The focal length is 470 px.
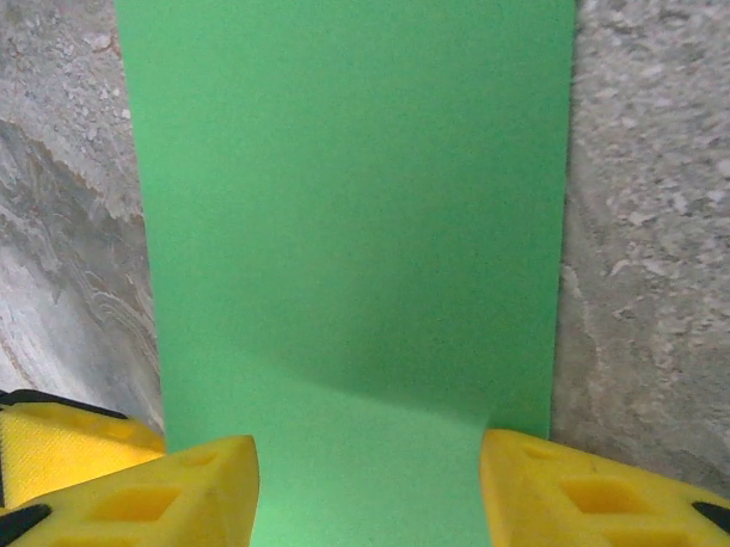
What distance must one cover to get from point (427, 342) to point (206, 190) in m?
0.07

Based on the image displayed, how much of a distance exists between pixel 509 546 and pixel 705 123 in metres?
0.07

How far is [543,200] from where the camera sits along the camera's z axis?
0.267ft

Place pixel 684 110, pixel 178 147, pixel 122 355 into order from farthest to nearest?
pixel 122 355 > pixel 178 147 > pixel 684 110

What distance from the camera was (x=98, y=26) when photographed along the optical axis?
143 millimetres

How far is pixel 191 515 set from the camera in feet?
0.20

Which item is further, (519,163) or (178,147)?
(178,147)

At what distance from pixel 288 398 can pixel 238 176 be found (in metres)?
0.06

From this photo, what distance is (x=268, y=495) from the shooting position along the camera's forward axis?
146 millimetres

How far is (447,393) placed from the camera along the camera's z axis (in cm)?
10.1

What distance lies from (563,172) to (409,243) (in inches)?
1.30

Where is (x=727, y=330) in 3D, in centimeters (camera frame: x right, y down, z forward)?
(5.6, 0.9, 7.1)

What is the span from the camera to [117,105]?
0.15 meters

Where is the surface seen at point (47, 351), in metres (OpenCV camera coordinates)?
(-0.152, 0.037, 0.220)

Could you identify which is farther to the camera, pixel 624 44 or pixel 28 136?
pixel 28 136

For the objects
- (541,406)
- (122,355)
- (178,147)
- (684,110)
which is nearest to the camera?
(684,110)

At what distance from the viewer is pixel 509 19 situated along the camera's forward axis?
0.08 m

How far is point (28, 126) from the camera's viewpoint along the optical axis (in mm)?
182

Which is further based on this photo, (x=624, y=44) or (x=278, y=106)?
(x=278, y=106)

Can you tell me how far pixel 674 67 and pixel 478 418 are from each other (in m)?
0.07

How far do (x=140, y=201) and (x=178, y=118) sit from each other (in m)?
0.04

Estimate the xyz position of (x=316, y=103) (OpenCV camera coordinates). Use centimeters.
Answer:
(-1.1, -3.8, 10.4)

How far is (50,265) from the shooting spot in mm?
198
